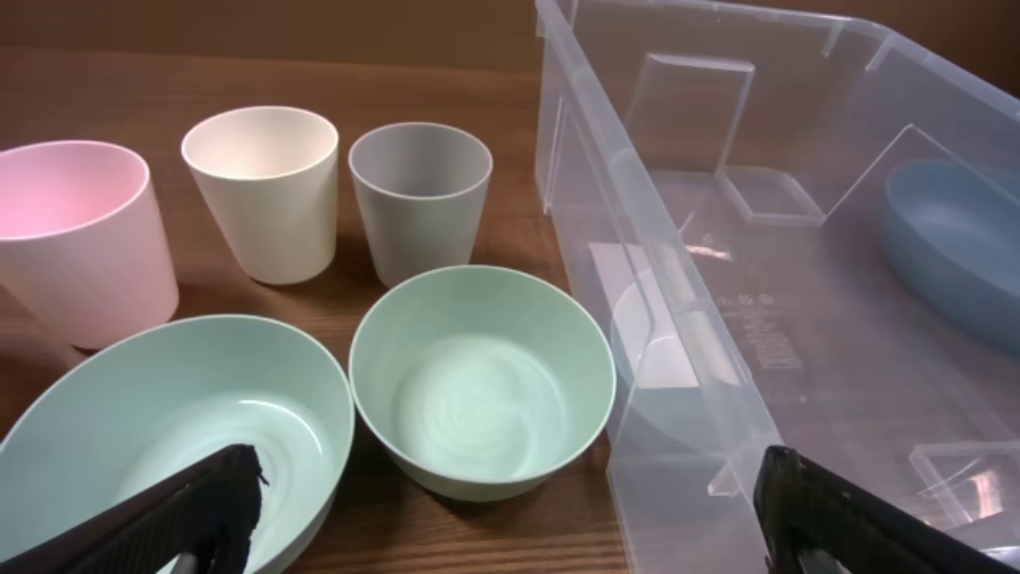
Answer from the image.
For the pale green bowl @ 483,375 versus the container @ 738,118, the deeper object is the container.
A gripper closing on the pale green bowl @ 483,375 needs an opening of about 114 mm.
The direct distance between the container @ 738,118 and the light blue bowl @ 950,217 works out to 166 mm.
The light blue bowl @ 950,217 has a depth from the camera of 343 mm.
